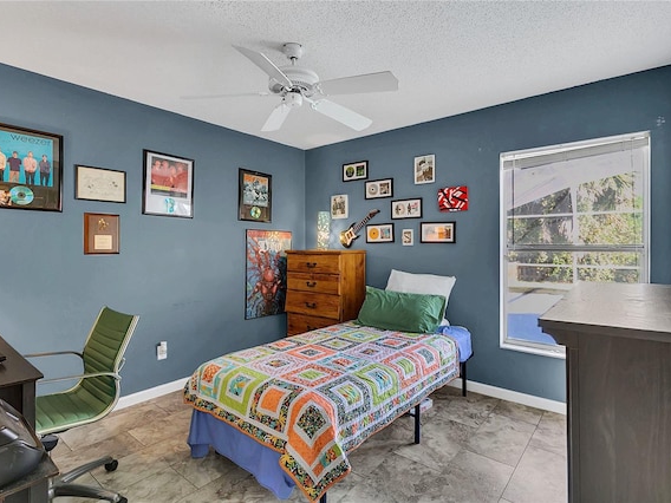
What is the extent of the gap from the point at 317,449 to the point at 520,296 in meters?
2.34

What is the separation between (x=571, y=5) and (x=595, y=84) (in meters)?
1.19

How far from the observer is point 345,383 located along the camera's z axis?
6.62 feet

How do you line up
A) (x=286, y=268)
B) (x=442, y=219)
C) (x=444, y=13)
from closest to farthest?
(x=444, y=13) → (x=442, y=219) → (x=286, y=268)

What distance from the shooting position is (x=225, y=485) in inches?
81.0

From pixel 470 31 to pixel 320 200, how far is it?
2.76m

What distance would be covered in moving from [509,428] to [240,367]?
2024mm

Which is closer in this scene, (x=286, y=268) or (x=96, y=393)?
(x=96, y=393)

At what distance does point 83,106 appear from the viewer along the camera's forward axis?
9.56 ft

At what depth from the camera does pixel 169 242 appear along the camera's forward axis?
3.43 m

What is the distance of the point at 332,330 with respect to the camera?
3.22 metres

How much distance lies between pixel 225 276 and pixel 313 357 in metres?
1.79

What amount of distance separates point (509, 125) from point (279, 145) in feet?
8.34

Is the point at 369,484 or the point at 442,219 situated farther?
the point at 442,219

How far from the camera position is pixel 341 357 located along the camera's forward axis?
245cm

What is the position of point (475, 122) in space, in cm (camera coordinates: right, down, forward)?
(131, -121, 336)

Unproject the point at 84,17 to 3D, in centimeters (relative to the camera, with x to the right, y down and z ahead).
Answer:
(-137, -128, 202)

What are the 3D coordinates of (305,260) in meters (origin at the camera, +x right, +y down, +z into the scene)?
(-0.33, 0.10, 4.02)

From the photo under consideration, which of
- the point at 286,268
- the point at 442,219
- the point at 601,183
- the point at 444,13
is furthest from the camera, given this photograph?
the point at 286,268

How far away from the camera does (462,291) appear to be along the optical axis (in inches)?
136

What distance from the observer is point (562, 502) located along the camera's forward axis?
6.15 feet

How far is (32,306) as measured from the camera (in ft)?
8.86

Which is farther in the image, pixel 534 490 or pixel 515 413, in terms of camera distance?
pixel 515 413
